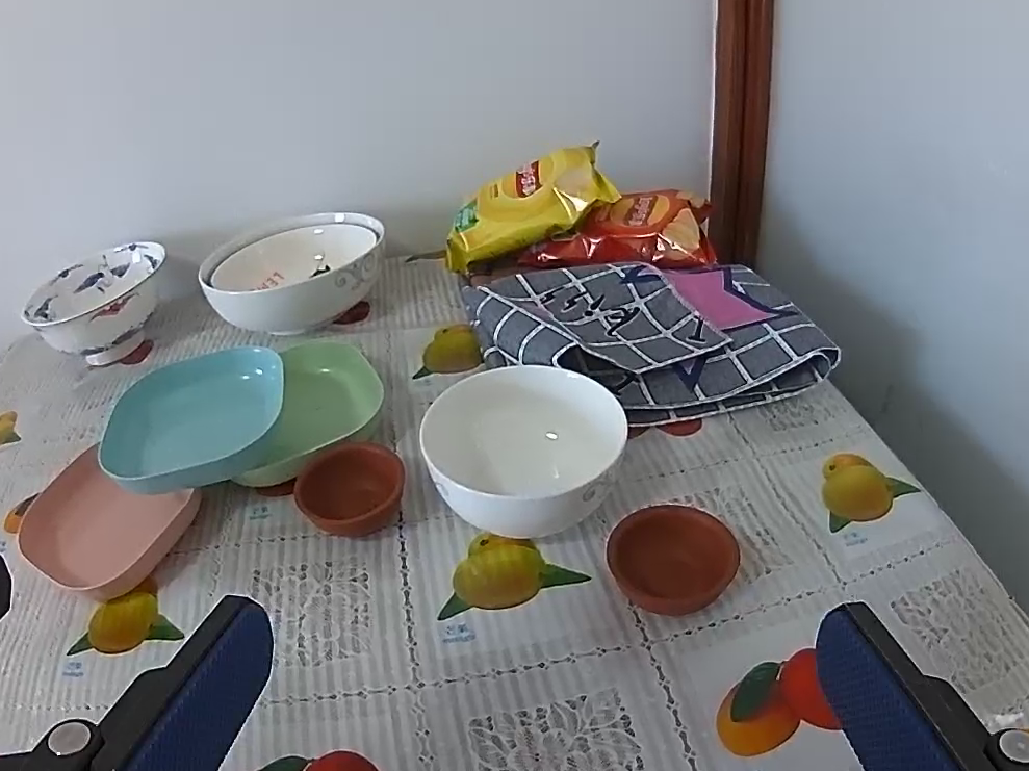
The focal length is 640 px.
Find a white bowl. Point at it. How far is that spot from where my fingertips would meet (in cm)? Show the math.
Where the fingertips would meet: pixel (551, 598), depth ≈ 12.9 cm
White bowl: pixel (523, 446), depth ≈ 41.5 cm
Forward = object depth - fingertip depth = 41.5 - 12.9 = 28.6 cm
Right of the fingertips ≈ -1.5 cm
Down from the fingertips ≈ -2.0 cm
Straight-line distance = sqrt(forward^2 + right^2 + down^2) = sqrt(28.6^2 + (-1.5)^2 + (-2.0)^2) = 28.7 cm
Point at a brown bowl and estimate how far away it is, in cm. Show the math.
Position in the image: (674, 559)
Edges: (608, 560), (739, 560)
Apparent size = 739 - 608 = 131 px
Real size ≈ 7.1 cm
Depth = focal length * real size / apparent size = 640 * 7.1 / 131 = 34.7 cm
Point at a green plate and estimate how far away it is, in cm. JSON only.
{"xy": [333, 390], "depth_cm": 50.5}
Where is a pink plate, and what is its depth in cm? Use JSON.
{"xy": [91, 536], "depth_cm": 37.4}
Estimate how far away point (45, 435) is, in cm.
47.0
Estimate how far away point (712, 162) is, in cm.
76.6
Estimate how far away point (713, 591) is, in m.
0.312
